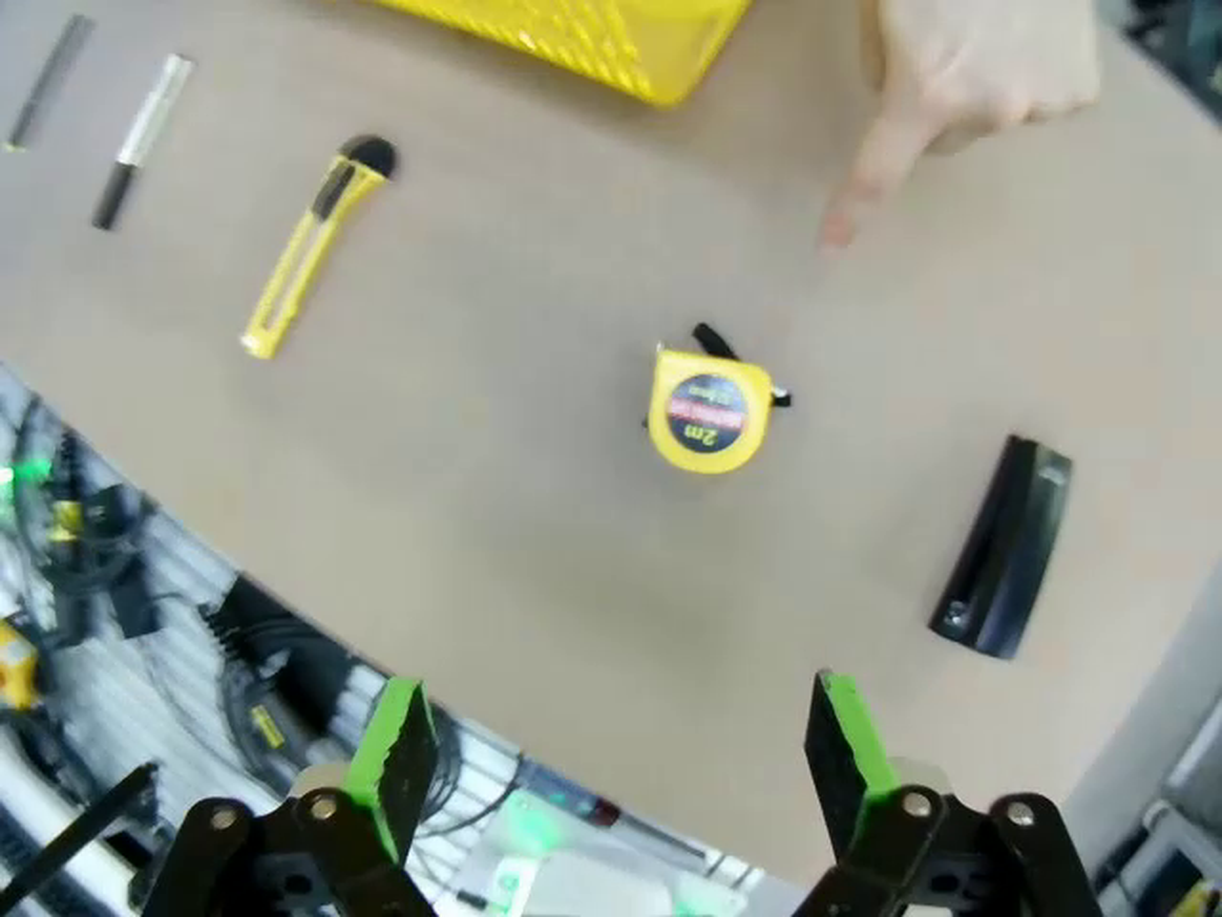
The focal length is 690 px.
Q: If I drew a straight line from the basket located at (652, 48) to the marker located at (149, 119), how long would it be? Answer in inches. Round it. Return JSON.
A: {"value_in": 15}
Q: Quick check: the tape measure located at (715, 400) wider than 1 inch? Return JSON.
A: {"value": true}
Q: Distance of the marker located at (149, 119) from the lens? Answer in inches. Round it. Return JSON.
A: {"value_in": 14}
